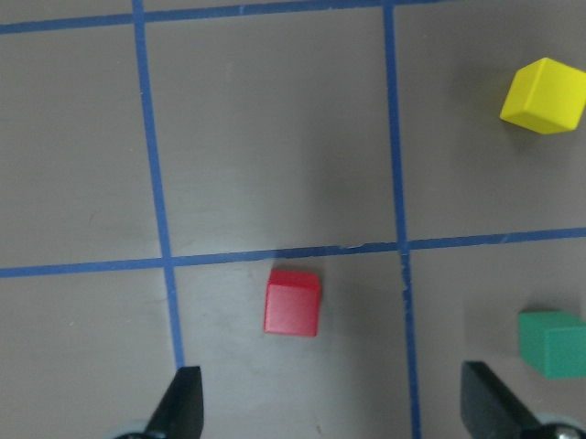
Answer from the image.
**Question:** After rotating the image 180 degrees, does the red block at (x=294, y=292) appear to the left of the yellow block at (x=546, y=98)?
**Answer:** No.

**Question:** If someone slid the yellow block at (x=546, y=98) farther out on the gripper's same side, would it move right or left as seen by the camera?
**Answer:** Right.

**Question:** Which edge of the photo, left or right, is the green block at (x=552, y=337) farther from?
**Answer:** Left.

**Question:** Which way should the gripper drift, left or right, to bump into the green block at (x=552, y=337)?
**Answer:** Right.

